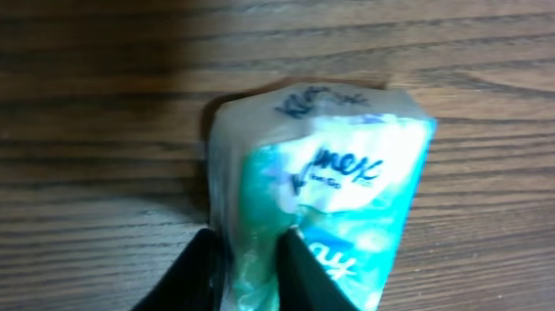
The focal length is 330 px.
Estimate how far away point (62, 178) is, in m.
0.086
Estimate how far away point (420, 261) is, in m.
0.137
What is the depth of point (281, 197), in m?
0.075
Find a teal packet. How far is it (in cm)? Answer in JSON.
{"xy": [318, 144], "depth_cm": 7.3}
